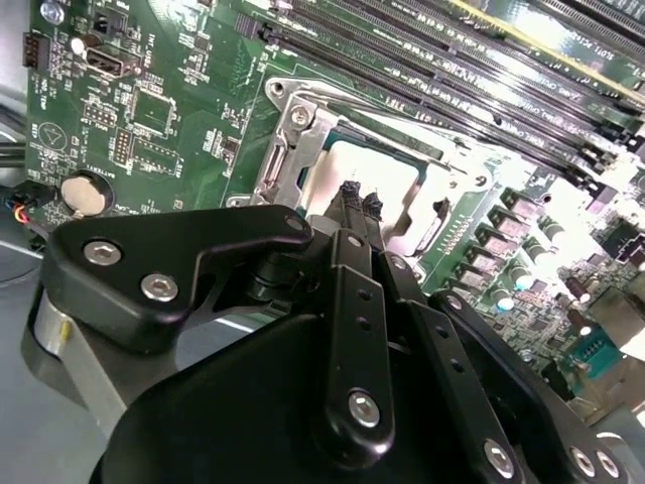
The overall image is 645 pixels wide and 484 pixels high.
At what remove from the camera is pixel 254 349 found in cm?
7.3

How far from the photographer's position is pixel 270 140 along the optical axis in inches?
6.54

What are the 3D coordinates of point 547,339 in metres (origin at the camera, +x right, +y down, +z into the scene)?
(0.124, 0.054, 0.216)

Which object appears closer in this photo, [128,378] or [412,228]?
[128,378]

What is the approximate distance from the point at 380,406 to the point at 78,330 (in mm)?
53

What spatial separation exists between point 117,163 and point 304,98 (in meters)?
0.091

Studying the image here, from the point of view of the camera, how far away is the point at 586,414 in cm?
20.7

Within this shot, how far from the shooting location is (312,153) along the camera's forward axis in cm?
16.4

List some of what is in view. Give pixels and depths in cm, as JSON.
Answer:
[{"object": "board", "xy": [152, 112], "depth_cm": 16.6}]

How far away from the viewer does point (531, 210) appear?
171mm

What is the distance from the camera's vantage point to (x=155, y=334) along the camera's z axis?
0.068m

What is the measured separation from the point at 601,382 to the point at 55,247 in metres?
0.250

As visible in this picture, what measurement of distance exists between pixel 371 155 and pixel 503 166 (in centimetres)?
5.8

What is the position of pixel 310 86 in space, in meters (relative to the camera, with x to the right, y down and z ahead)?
(-0.004, -0.060, 0.156)

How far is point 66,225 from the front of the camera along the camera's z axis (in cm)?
7.3

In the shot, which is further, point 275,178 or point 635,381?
point 635,381

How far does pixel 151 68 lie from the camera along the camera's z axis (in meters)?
0.157

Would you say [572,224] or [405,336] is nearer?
[405,336]
